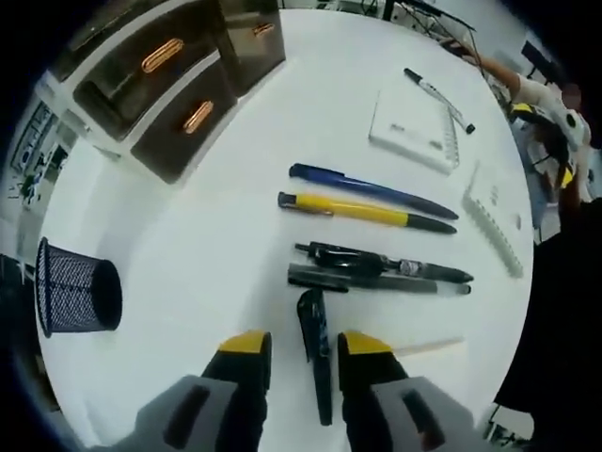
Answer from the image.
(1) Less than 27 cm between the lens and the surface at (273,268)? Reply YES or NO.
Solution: YES
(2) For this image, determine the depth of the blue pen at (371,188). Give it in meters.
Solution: Maybe 0.136 m.
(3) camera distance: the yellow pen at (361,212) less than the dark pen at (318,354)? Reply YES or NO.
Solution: NO
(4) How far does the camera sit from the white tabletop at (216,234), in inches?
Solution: 5.5 in, roughly.
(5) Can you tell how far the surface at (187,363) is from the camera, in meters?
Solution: Looks like 0.117 m.
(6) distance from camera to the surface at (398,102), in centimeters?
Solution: The depth is 15.5 cm.
